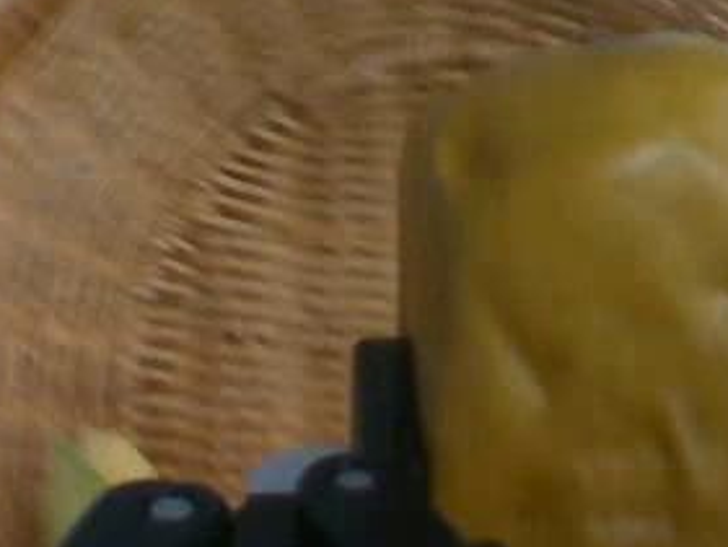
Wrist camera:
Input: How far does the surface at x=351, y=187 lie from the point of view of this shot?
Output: Looks like 40.2 cm.
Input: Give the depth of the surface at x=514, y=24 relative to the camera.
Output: That's 38.9 cm.
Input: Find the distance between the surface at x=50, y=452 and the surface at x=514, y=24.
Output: Looks like 15.6 cm.
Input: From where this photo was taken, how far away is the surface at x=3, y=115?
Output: It's about 37.9 cm away.
